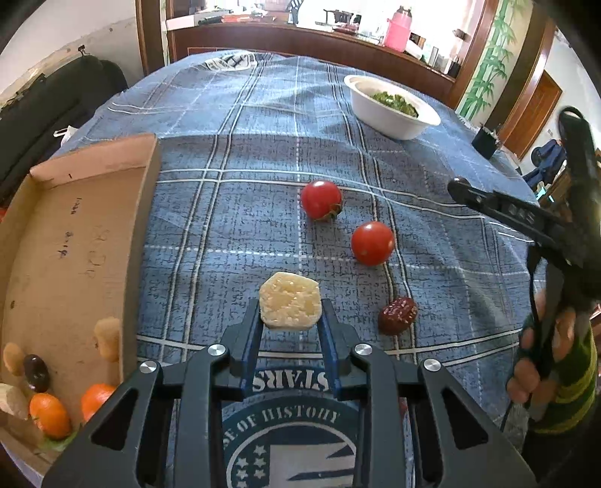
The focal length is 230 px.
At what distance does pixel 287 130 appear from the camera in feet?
0.803

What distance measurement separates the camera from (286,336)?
13.6 centimetres

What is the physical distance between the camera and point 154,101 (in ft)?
0.890

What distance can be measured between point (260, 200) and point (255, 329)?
0.394 feet

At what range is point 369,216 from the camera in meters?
0.195

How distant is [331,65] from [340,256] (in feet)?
1.657

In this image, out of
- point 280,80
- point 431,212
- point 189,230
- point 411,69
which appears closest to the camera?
point 189,230

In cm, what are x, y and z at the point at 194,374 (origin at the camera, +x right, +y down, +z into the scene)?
(-3.2, 4.3, 6.4)

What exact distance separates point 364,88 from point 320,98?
0.073 metres

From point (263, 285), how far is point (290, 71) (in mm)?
465

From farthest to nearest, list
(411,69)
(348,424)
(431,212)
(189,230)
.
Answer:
(411,69) → (431,212) → (189,230) → (348,424)

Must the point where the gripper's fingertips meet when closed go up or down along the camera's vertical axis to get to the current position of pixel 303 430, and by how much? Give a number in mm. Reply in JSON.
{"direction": "down", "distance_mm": 75}

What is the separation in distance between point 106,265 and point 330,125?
288 millimetres

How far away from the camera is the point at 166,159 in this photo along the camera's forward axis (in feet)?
0.676

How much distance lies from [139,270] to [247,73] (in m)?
0.416

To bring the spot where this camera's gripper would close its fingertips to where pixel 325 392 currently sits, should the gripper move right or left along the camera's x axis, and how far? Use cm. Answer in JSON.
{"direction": "right", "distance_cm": 2.2}

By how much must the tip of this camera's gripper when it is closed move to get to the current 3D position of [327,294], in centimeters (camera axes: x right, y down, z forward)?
(2.6, -0.2, 2.4)

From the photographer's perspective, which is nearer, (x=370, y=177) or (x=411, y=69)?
(x=370, y=177)

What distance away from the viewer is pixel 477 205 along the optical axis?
0.481ft

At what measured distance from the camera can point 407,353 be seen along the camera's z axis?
0.136m

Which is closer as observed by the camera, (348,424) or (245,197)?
(348,424)

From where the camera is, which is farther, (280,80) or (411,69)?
(411,69)

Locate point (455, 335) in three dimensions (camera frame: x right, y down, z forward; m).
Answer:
(0.137, 0.073, 0.144)

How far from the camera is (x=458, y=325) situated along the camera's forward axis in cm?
14.8

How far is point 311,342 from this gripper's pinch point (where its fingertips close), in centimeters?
3.0

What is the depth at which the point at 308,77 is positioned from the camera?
1.206 ft

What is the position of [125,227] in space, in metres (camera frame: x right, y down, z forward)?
(-0.136, -0.015, 0.157)
